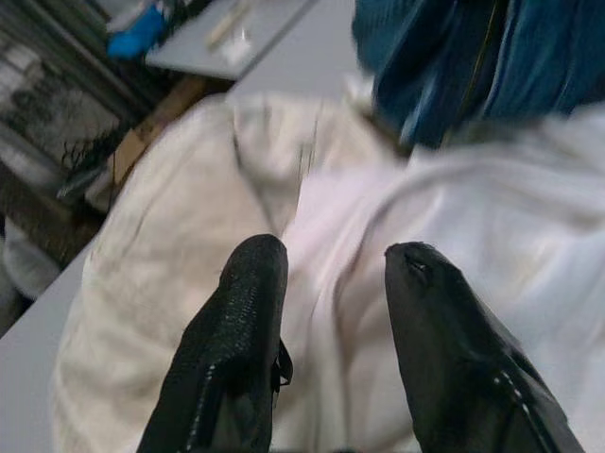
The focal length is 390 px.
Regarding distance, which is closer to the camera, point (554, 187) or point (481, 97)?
point (554, 187)

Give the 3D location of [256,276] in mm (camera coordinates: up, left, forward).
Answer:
(-10, 9, 78)

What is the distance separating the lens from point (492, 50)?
0.182 metres

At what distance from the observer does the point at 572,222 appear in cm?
13.2

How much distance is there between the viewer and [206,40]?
878mm

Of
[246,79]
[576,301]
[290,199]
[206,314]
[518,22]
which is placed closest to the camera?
[206,314]

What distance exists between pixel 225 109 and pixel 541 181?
210 mm

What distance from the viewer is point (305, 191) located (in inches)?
8.84

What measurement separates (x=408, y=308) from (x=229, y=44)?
0.800 m

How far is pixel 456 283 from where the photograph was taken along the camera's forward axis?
76 millimetres

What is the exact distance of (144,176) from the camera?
292 millimetres

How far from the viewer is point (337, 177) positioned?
0.217 metres

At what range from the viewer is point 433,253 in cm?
8.8

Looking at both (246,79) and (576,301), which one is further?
(246,79)

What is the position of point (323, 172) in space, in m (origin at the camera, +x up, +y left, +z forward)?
(0.034, -0.014, 0.230)

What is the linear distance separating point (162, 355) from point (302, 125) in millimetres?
174

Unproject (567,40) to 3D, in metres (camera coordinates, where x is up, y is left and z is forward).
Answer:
(0.082, -0.117, 0.161)

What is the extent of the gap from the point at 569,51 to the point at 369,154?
102 millimetres

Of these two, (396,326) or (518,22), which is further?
(518,22)

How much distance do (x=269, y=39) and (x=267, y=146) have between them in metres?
0.455

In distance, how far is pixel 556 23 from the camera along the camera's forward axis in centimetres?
16.0

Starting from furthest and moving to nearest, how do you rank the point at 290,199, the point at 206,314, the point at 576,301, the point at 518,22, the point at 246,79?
the point at 246,79, the point at 290,199, the point at 518,22, the point at 576,301, the point at 206,314
